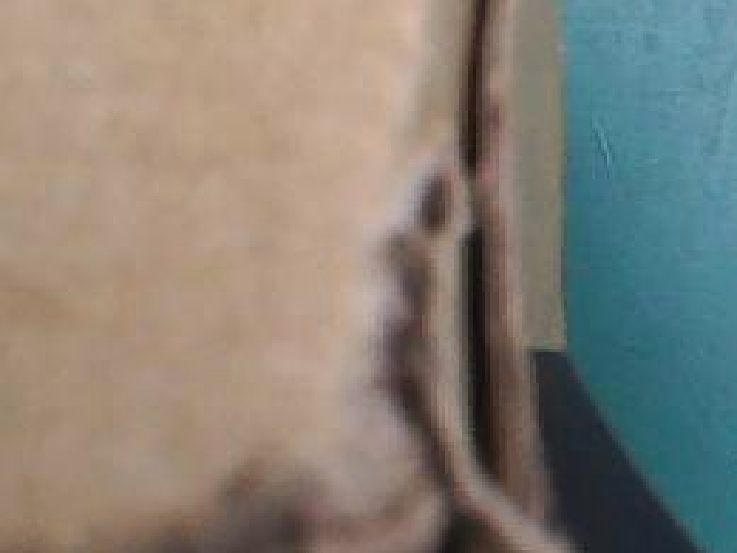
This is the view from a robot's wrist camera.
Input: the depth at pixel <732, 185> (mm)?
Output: 264 millimeters.
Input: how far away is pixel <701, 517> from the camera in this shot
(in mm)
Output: 266 millimeters.
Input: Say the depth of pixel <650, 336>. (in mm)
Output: 268 millimeters.
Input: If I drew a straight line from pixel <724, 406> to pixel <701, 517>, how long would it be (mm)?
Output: 21 millimeters.
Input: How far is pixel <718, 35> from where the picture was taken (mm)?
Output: 264 millimeters.
